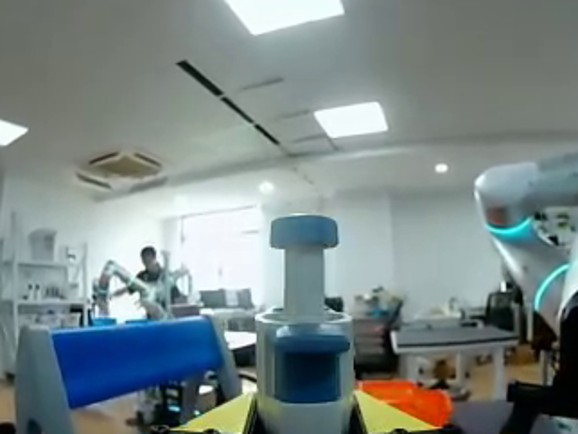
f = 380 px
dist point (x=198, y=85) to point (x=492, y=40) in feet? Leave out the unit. 7.2
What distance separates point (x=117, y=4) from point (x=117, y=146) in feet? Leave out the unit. 7.1
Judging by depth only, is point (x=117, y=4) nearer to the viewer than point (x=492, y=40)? yes
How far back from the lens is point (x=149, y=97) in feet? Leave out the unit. 9.5
